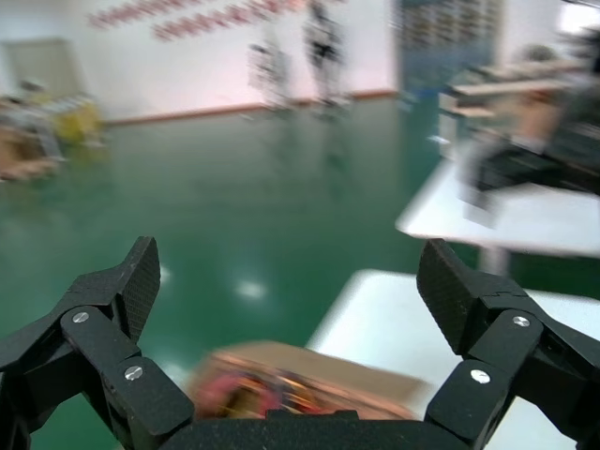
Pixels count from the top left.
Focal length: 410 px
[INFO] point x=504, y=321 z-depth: 11 cm
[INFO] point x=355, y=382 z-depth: 47 cm
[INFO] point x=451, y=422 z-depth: 8 cm
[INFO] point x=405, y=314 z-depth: 90 cm
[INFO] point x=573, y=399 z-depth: 10 cm
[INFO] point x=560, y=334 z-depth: 11 cm
